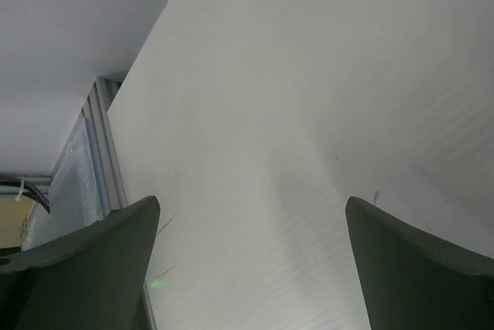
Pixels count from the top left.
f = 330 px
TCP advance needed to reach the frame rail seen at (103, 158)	8 inches.
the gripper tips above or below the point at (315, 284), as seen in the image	Above.
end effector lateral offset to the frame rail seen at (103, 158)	Left 8 inches.
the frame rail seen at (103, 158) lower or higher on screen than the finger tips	Higher.
